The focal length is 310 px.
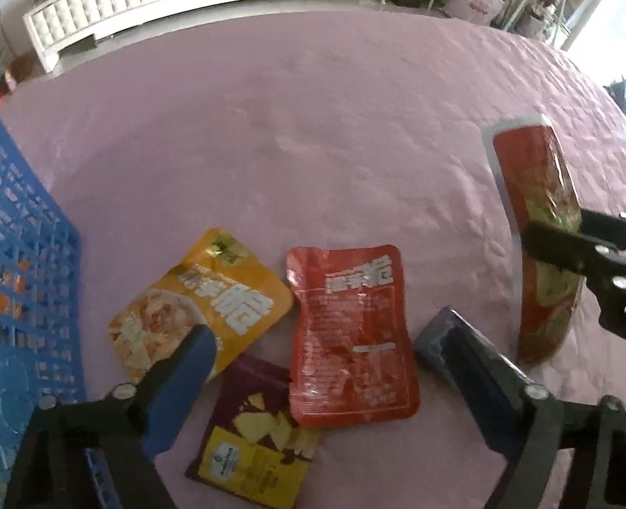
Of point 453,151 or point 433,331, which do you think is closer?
point 433,331

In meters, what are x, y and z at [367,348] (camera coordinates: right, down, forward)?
(0.024, 0.043, 0.135)

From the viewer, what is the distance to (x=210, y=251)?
0.153 m

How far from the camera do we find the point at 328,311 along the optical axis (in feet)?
0.471

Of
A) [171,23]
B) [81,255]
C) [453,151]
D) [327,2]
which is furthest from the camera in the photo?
[327,2]

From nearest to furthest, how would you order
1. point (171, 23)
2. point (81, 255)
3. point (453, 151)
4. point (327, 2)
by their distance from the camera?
1. point (81, 255)
2. point (453, 151)
3. point (171, 23)
4. point (327, 2)

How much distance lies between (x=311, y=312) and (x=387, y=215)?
0.075m

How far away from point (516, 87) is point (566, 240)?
0.867 ft

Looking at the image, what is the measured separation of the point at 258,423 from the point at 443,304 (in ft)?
0.375

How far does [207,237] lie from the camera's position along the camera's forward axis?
15.8 cm

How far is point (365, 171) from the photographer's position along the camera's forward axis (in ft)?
0.616

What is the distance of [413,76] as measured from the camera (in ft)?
0.770

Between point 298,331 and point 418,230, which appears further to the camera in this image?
point 418,230

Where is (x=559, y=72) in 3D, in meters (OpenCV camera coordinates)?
(0.387, -0.284, 0.301)

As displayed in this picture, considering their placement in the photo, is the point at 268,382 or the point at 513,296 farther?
the point at 513,296

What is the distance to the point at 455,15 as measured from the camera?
3.816 feet

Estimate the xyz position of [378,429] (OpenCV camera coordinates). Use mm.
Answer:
(31, 87, 132)

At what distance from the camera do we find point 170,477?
0.371 ft

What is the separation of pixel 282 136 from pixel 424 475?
0.221 meters

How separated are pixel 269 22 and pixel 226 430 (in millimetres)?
351

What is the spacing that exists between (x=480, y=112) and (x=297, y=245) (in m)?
0.208

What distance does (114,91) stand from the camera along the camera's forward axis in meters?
0.207

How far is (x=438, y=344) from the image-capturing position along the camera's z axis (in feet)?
0.446
